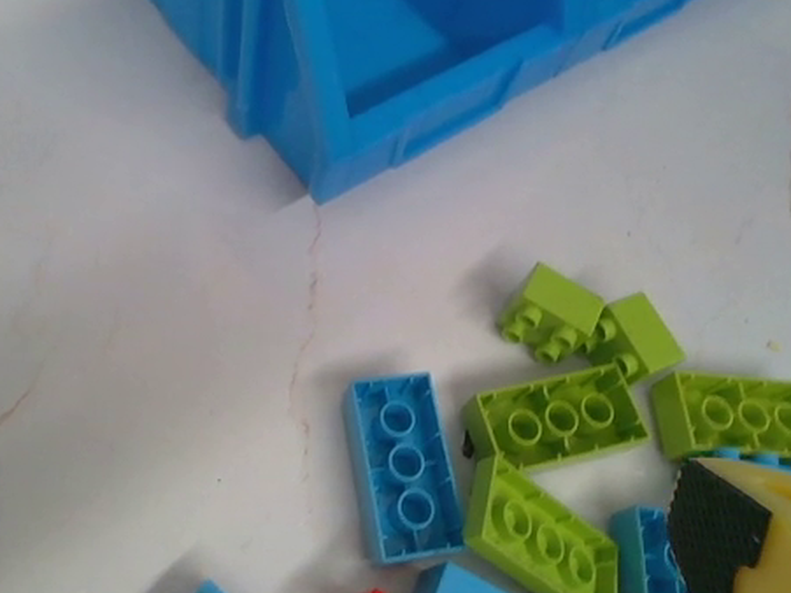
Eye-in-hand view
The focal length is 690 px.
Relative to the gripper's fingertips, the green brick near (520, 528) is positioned 7 centimetres right, 12 centimetres down and 10 centimetres forward.
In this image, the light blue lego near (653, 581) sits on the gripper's right.
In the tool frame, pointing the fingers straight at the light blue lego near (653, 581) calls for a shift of 12 centimetres right and 14 centimetres down.
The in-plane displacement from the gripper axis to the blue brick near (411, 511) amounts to 3 centimetres right and 12 centimetres down.
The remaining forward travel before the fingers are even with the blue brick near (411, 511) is 11 centimetres.
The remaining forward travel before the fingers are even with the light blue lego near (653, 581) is 10 centimetres.
